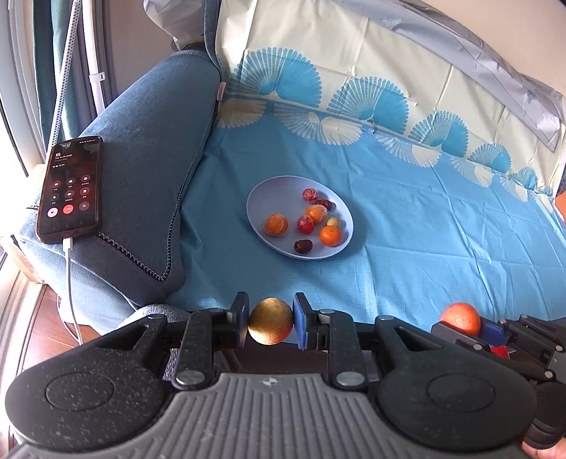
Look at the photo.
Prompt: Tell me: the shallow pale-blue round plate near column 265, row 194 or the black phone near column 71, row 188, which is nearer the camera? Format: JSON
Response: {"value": "black phone"}

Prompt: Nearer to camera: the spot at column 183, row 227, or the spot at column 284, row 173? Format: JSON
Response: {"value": "spot at column 183, row 227"}

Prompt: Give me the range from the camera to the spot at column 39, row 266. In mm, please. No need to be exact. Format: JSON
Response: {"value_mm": 222}

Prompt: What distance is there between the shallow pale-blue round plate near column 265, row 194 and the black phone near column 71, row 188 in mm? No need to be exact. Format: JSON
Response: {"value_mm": 349}

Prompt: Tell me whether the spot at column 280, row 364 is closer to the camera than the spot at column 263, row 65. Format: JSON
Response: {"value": true}

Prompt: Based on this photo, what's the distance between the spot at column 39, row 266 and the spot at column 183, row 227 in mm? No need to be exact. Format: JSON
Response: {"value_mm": 248}

